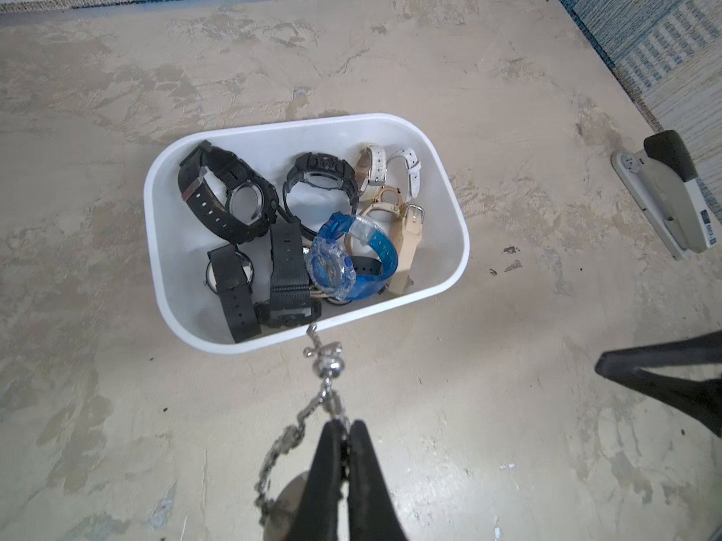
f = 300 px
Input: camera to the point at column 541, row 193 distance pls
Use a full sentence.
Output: From where the picture was taken, the point at column 541, row 193 is about 0.386 meters away.
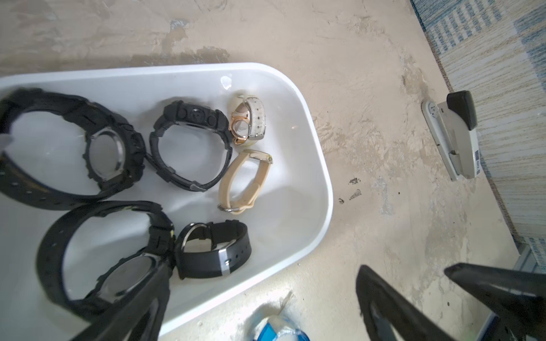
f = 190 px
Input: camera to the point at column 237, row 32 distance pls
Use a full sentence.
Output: From where the picture was taken, the point at column 237, row 32 is about 0.246 meters away.
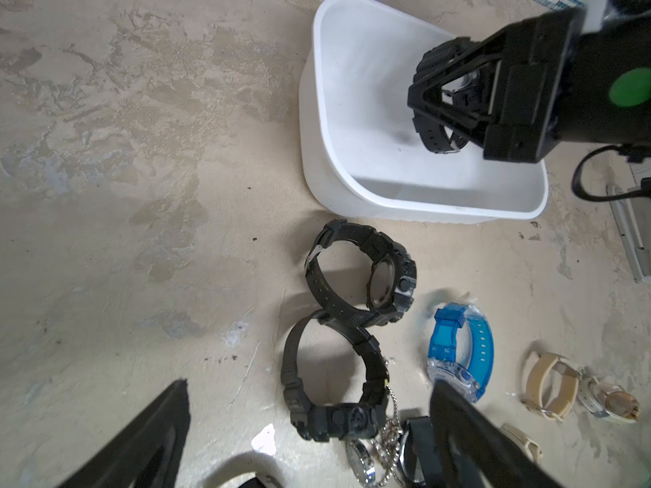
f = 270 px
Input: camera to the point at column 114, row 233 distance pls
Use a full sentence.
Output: From where the picture was taken, the point at column 114, row 233 is about 0.166 meters away.
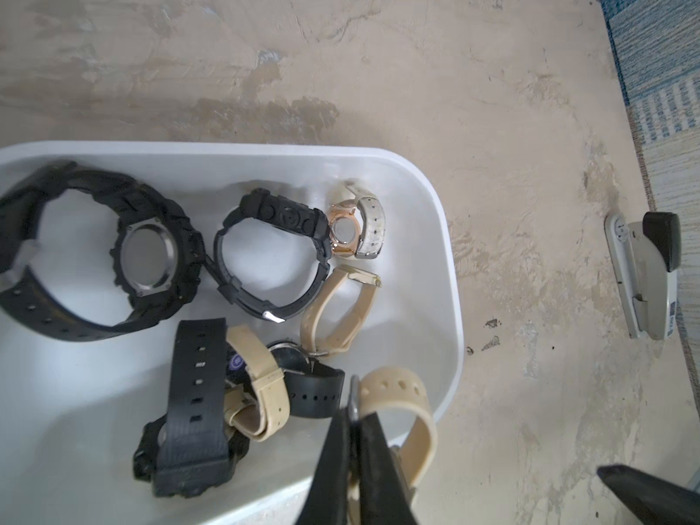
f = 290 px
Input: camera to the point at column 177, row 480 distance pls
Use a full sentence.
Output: From where the picture was taken, the point at column 177, row 480 is about 0.129 meters away.
